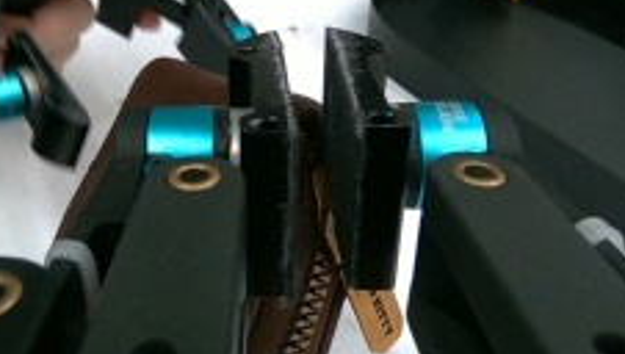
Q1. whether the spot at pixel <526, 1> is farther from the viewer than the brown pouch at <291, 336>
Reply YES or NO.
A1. YES

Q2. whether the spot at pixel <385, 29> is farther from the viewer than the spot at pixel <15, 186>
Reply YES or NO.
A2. YES

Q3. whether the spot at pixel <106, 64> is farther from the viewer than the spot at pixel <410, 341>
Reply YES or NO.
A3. YES

